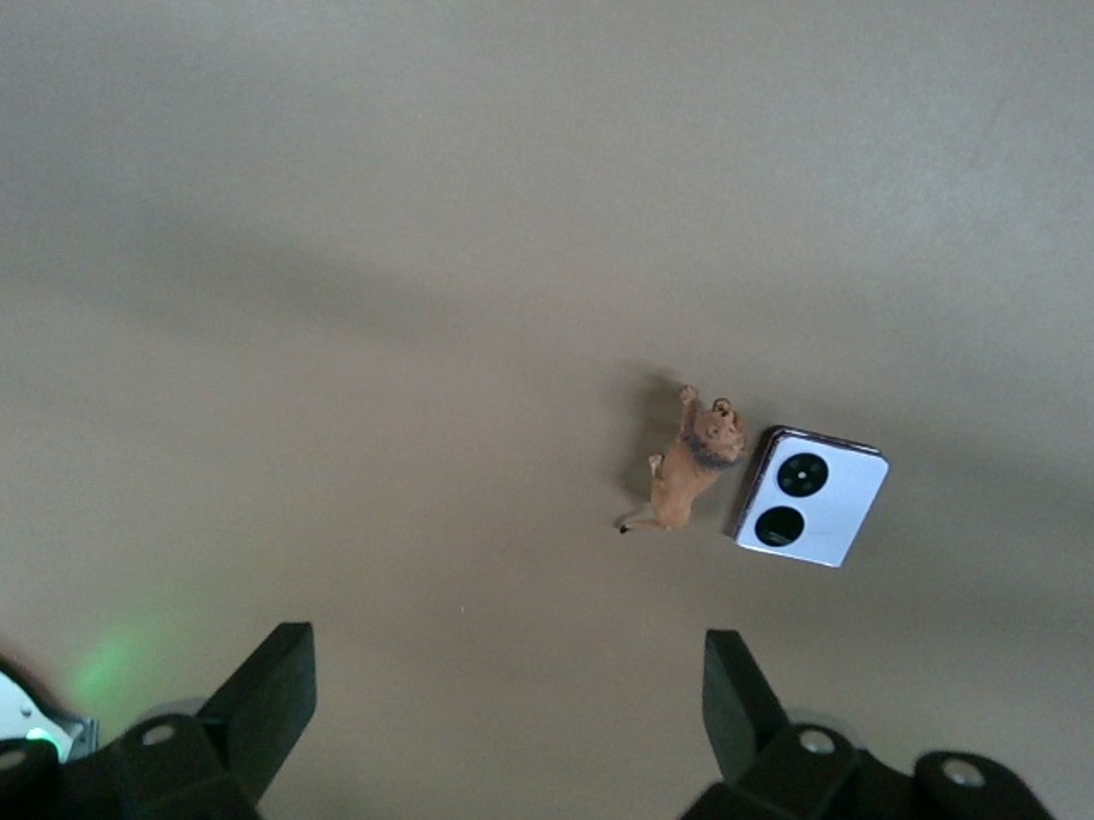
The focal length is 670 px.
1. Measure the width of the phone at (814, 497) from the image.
8.0 centimetres
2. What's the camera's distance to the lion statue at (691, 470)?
37.7 centimetres
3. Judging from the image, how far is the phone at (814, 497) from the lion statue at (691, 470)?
10.0 centimetres
